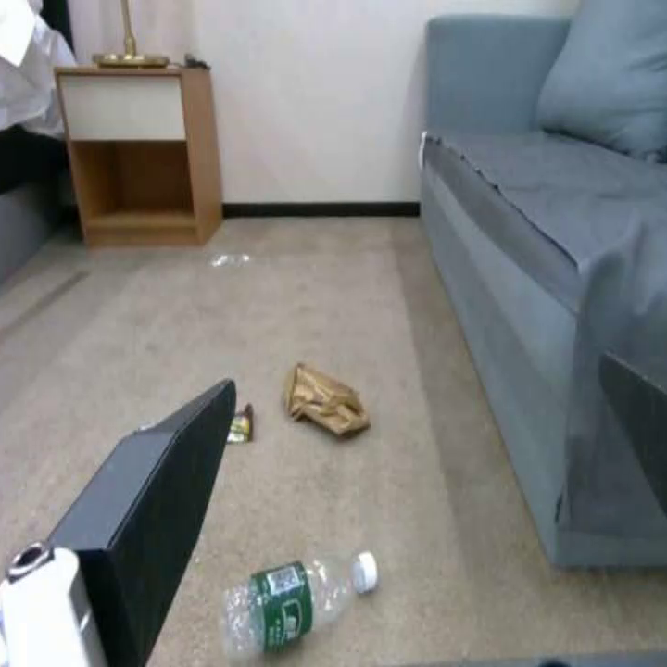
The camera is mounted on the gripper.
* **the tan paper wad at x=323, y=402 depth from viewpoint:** 79.2 cm
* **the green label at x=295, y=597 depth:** 47.4 cm
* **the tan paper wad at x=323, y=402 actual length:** 16.1 cm
